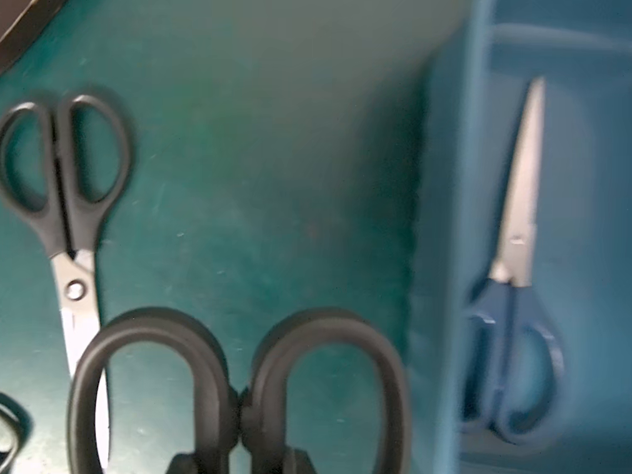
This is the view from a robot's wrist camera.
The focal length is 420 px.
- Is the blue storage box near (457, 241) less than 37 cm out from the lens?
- Yep
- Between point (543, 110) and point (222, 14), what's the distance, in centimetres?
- Approximately 17.2 cm
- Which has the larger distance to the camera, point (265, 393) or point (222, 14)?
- Point (222, 14)
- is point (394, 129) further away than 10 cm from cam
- Yep
